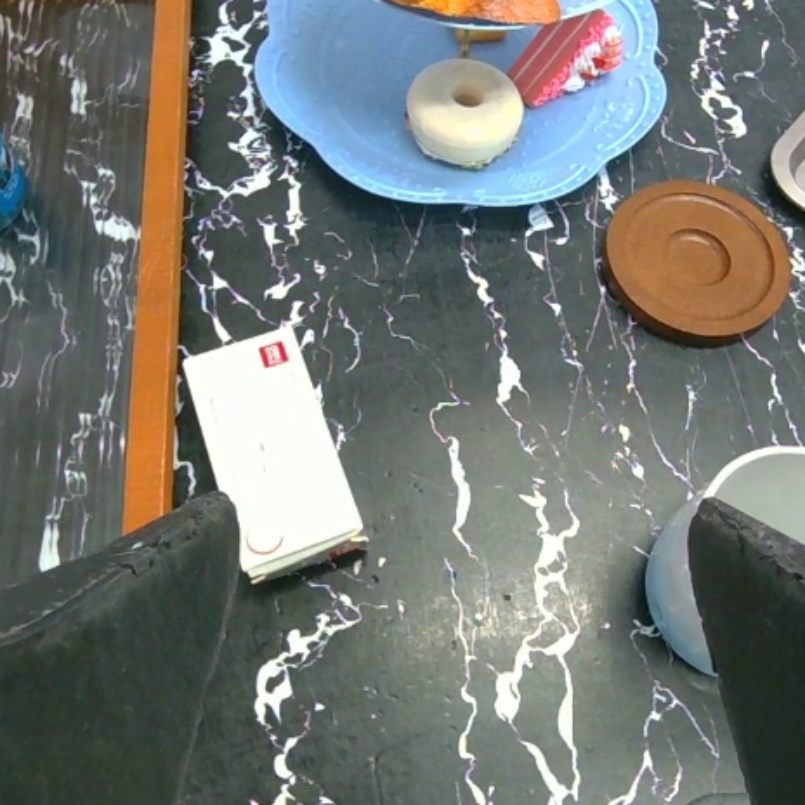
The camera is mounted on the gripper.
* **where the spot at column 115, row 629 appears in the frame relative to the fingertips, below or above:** below
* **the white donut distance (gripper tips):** 36 cm
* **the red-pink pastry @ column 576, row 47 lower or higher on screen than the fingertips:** higher
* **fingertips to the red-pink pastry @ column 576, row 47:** 41 cm
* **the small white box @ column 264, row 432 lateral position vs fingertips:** left 9 cm
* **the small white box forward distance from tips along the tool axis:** 14 cm
